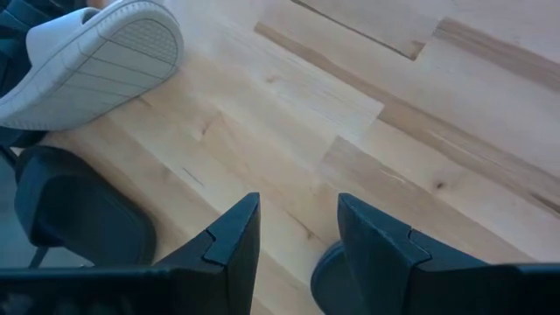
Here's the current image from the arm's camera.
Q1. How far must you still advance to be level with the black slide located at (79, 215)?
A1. Close to 0.185m.

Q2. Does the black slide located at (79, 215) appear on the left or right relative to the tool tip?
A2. That's left.

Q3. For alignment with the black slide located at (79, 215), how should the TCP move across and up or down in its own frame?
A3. You'd move 0.241m to the left and 0.122m down.

